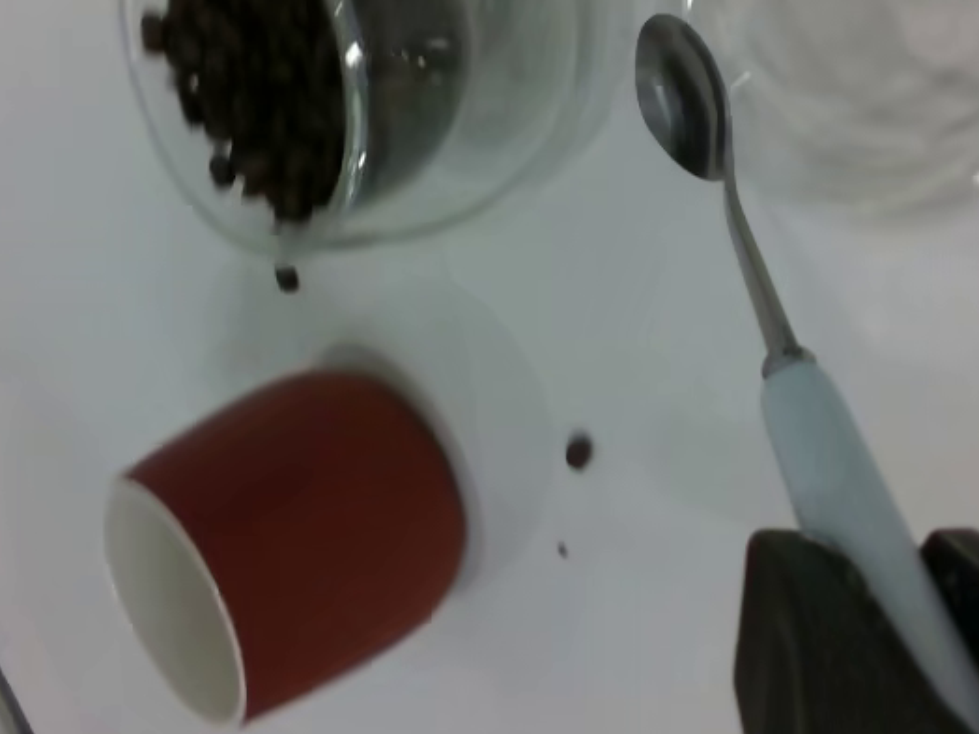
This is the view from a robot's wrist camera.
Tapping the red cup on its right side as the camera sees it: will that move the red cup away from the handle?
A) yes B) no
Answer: A
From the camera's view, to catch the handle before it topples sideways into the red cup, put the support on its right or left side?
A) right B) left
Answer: B
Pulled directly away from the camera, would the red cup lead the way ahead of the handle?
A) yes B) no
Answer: A
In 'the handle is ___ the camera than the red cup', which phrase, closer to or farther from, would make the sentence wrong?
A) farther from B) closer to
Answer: A
